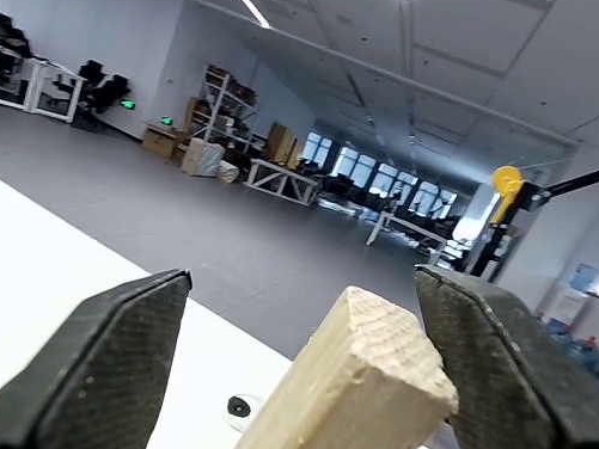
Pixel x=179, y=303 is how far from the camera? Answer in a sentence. Looking through the camera, pixel x=179, y=303 is about 3.6 in away.
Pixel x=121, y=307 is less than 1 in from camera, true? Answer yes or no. No.
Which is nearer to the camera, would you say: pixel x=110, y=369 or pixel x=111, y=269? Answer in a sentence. Of pixel x=110, y=369 and pixel x=111, y=269, the shallower in depth is pixel x=110, y=369.
